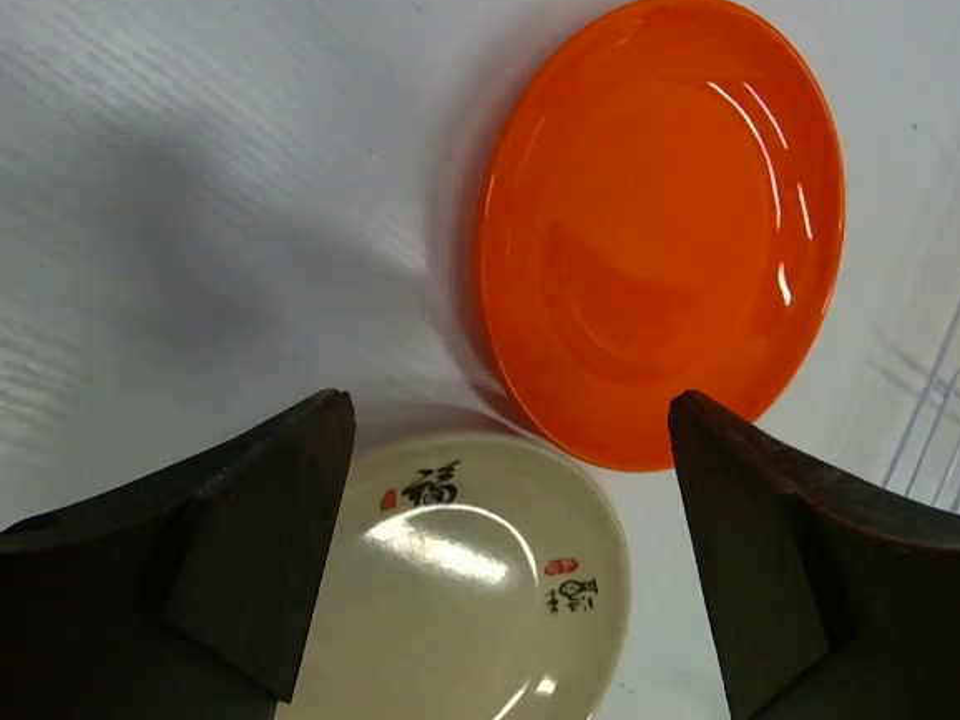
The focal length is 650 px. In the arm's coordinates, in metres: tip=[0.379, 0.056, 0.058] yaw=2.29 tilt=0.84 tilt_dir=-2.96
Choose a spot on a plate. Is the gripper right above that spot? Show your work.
Plate: at (661, 205)
Spot straight below the gripper: (441, 362)
Gap right in the image ≈ 0.076 m
Gap up in the image ≈ 0.043 m
Image right, in the arm's axes = (cos(yaw), sin(yaw)) = (cos(2.29), sin(2.29)) = (-0.659, 0.752)
Image up, in the arm's axes = (-sin(yaw), cos(yaw)) = (-0.752, -0.659)
Move = gap right × image right + gap up × image up = 0.076 × (-0.659, 0.752) + 0.043 × (-0.752, -0.659) = (-0.082, 0.029) m
Goal = tip + move = (0.379, 0.056) + (-0.082, 0.029) = (0.297, 0.085) m
Distance to move = √((-0.082)² + 0.029²) = 0.087 m
Lined up (within 0.02 m)? 0.087 ≥ 0.02, so no
